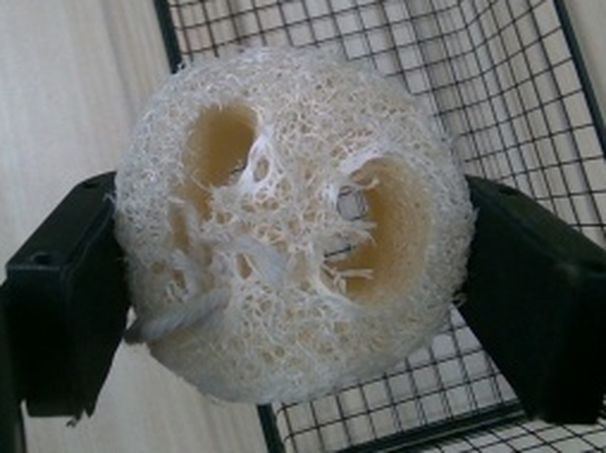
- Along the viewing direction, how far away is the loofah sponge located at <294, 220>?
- 0.072 m.
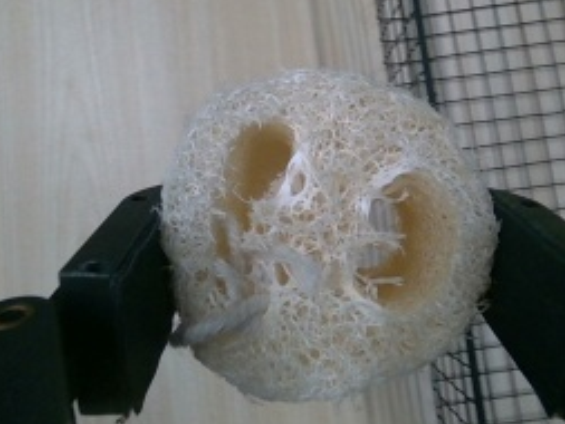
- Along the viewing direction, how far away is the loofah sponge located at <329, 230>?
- 0.072 m.
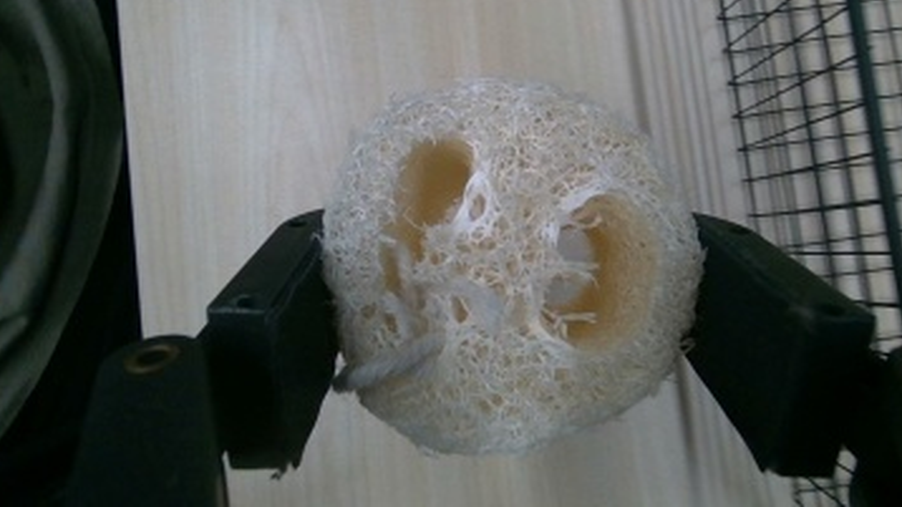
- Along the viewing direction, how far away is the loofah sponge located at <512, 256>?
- 0.071 m.
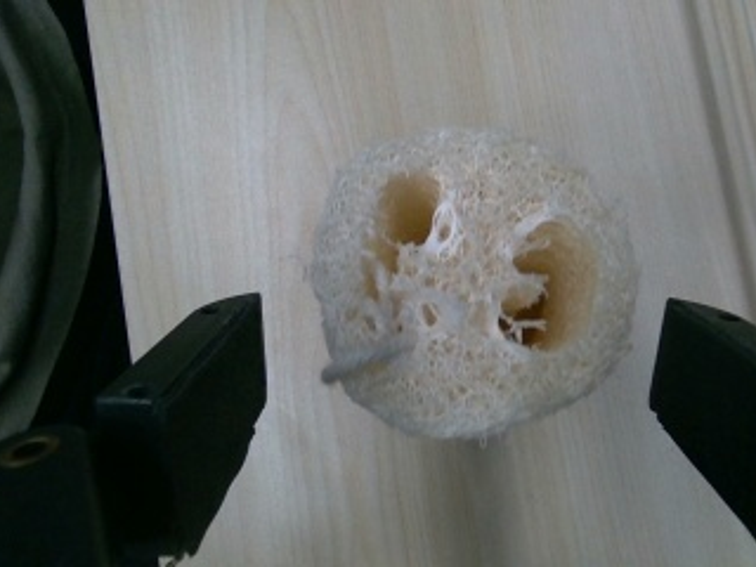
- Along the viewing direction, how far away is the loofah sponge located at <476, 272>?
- 0.093 m.
